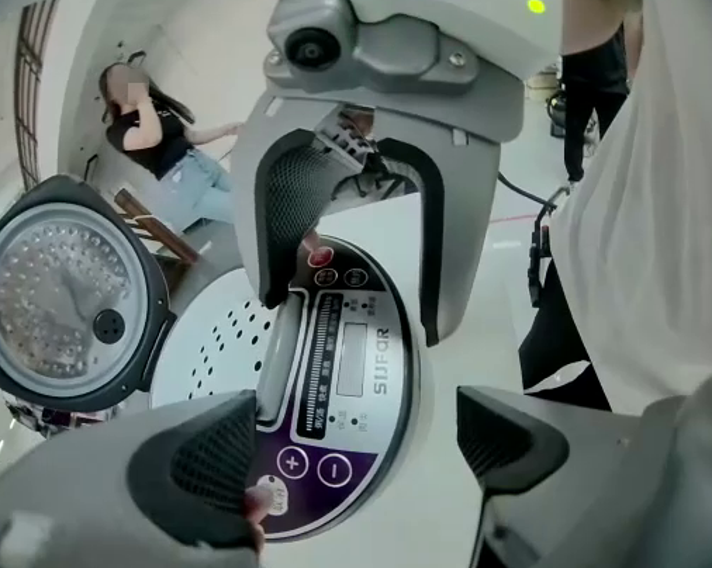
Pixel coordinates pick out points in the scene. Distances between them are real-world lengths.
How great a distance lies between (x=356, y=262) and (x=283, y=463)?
128 mm

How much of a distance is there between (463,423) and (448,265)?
0.070 m

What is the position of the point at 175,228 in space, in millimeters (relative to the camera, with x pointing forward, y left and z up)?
(3609, 3827, 1197)

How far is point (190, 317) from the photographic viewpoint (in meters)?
0.254

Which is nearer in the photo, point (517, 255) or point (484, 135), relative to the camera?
point (484, 135)

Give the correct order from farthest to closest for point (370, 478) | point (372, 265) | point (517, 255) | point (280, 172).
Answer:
1. point (517, 255)
2. point (372, 265)
3. point (280, 172)
4. point (370, 478)

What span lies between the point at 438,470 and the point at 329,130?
1.142ft

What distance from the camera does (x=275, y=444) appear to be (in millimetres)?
85

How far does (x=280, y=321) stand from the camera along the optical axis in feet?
0.404

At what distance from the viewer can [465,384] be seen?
24.4cm

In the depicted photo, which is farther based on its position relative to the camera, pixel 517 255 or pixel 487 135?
pixel 517 255

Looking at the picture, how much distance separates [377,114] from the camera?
8.8 cm

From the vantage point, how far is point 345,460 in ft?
0.263

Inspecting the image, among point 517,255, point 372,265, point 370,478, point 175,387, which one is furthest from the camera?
point 517,255

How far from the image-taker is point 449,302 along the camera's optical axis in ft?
0.342

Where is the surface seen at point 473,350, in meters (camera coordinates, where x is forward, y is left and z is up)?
(0.263, -0.162, -0.092)

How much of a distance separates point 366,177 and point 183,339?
2.237m

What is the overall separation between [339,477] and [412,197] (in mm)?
542

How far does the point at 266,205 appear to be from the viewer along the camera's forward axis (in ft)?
0.360

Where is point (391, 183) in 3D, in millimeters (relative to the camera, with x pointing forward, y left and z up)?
(1900, -342, 961)

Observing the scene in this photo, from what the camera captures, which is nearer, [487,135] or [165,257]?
[487,135]

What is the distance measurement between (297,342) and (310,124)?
0.119 metres

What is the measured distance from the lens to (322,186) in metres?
0.140
